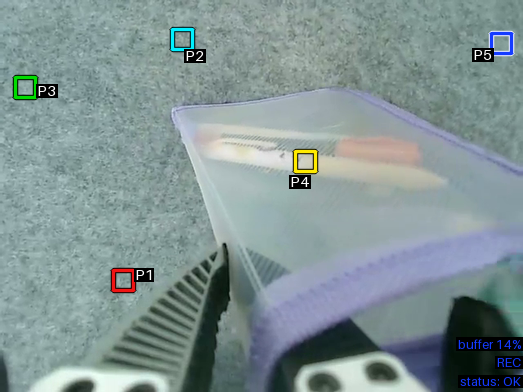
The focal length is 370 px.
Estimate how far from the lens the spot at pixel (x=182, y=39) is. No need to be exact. 11 inches
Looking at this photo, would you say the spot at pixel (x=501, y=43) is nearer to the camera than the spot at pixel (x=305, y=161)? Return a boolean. False
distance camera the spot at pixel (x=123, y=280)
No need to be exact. 10 inches
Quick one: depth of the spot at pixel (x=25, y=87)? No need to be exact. 10 inches
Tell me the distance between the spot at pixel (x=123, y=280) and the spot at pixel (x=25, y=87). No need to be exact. 6 inches
